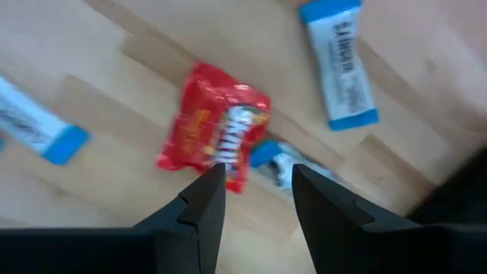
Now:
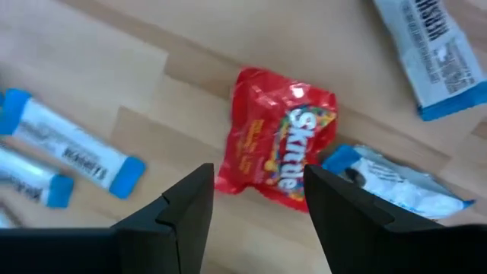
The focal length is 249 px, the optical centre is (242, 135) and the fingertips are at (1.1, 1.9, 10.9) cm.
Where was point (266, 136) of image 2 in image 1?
[210, 125]
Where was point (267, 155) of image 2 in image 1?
[208, 141]
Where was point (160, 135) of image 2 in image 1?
[108, 109]
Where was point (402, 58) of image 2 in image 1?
[323, 81]
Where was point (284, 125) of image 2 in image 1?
[226, 118]
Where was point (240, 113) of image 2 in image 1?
[189, 101]
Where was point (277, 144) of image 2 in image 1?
[218, 133]
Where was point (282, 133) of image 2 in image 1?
[223, 124]
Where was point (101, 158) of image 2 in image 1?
[40, 123]
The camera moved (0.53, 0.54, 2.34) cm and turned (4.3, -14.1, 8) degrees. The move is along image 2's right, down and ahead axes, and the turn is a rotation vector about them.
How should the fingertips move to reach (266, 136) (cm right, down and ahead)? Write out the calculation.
Match in image 1: (210, 125)
Lens distortion: small
With the camera's turn undone = (210, 125) rotated by (-4.3, 14.1, -8) degrees = (272, 144)
Parallax in y = 144 − 136 = 8 px, too small to triangulate
Depth ≈ 14.1 cm
Right of the camera = (x − centre x) × depth ÷ focal length = (266 − 242) × 14.1 ÷ 249 = 1.4 cm
Down from the camera = (y − centre y) × depth ÷ focal length = (136 − 135) × 14.1 ÷ 249 = 0.1 cm
From the fingertips = (right, down, depth) − fingertips = (1.4, 0.1, 14.1) − (1.1, 1.9, 10.9) = (0.3, -1.8, 3.2) cm
If I closed now, would that point be between the fingertips? no
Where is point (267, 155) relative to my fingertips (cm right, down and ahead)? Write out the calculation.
Match in image 1: (208, 141)
Lens distortion: small
With the camera's turn undone = (208, 141) rotated by (-4.3, 14.1, -8) degrees = (272, 160)
Parallax in x = 272 − 267 = 5 px, too small to triangulate
Depth ≈ 14.2 cm
Right of the camera = (x − centre x) × depth ÷ focal length = (267 − 242) × 14.2 ÷ 249 = 1.4 cm
Down from the camera = (y − centre y) × depth ÷ focal length = (155 − 135) × 14.2 ÷ 249 = 1.1 cm
From the fingertips = (right, down, depth) − fingertips = (1.4, 1.1, 14.2) − (1.1, 1.9, 10.9) = (0.3, -0.8, 3.3) cm
If I closed now, would that point be between the fingertips? no
